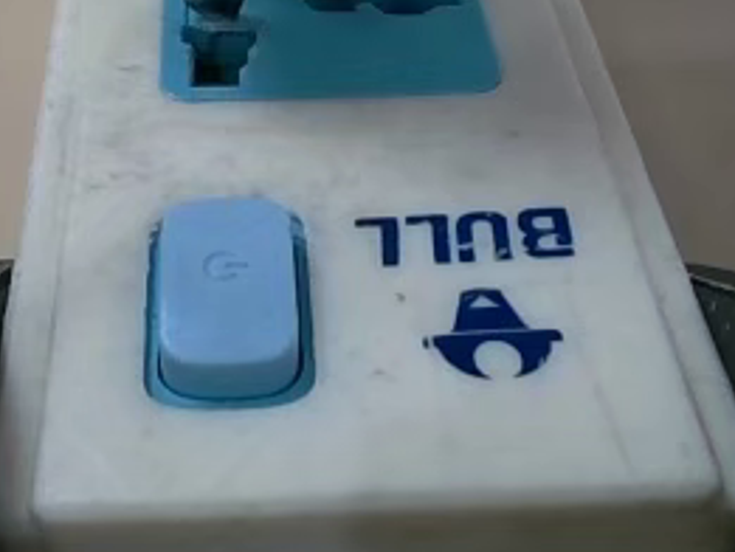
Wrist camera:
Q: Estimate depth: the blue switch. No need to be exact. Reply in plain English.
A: From the lens, the blue switch is about 3 in away.
